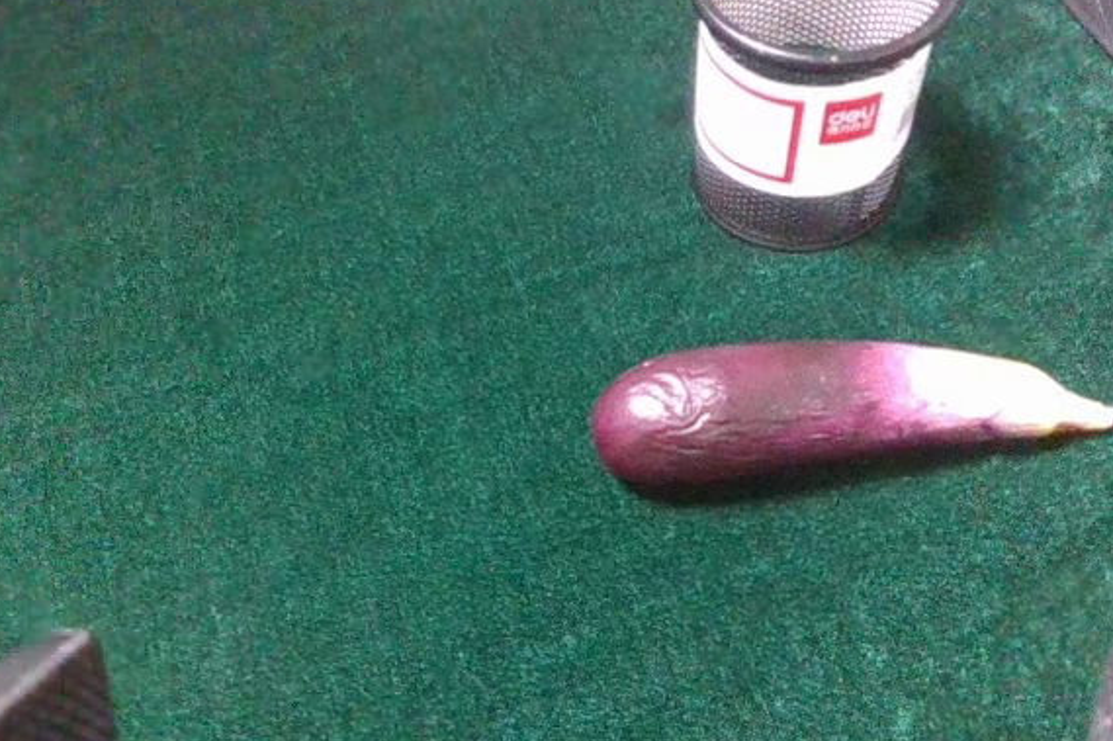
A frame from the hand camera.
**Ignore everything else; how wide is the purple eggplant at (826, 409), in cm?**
3.8 centimeters

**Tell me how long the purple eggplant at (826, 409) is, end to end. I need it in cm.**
15.3 centimeters

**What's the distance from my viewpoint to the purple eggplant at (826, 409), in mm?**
376 millimeters

